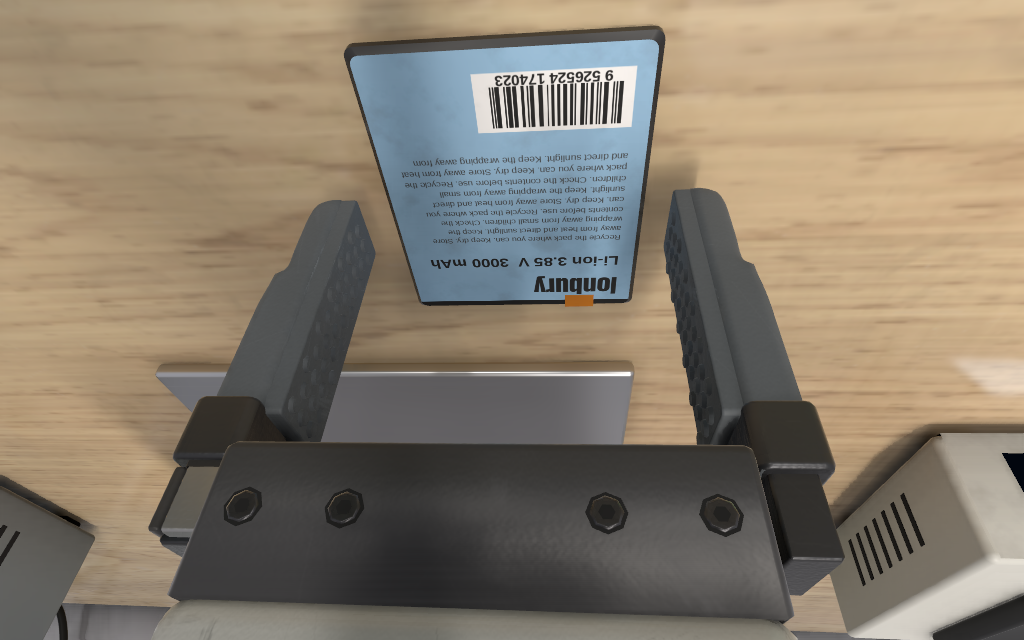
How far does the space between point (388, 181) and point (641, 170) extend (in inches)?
2.29

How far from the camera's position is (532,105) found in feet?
0.375

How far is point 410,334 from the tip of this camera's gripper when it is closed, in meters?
0.069

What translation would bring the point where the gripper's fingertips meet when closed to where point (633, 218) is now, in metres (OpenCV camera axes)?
(0.029, -0.002, 0.007)

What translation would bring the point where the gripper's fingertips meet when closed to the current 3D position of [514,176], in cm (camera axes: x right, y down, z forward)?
(0.0, -1.1, -0.1)

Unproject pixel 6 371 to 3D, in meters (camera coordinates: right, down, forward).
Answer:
(-0.193, 0.020, 0.213)

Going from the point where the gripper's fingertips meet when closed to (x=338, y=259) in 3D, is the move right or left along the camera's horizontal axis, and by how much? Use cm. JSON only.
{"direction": "left", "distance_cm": 3.6}

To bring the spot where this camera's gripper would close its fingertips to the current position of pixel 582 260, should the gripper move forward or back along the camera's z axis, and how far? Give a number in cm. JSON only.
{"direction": "forward", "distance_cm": 1.9}

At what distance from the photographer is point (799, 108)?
0.116 m

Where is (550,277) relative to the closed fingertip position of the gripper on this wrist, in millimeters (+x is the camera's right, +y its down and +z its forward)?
(10, 11, 24)

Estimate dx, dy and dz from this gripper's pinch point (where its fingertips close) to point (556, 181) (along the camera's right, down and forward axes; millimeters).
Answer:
(10, -9, 0)

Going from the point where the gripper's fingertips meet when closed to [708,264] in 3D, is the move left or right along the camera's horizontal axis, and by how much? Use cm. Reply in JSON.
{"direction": "right", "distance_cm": 3.6}

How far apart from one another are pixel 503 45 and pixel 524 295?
0.070 metres

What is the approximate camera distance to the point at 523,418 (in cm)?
20.9

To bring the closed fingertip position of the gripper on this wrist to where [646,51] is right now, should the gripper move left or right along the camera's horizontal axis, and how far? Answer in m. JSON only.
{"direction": "right", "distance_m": 0.025}

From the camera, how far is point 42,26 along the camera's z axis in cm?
11.1

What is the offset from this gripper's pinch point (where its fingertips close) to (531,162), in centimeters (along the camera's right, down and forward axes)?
(0.4, -1.3, -0.4)

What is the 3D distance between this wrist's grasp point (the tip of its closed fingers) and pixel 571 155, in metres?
0.020

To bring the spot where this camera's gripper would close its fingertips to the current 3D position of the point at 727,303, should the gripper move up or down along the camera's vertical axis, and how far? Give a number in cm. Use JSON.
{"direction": "down", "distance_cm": 2.0}

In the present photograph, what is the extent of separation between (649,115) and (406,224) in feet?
0.208
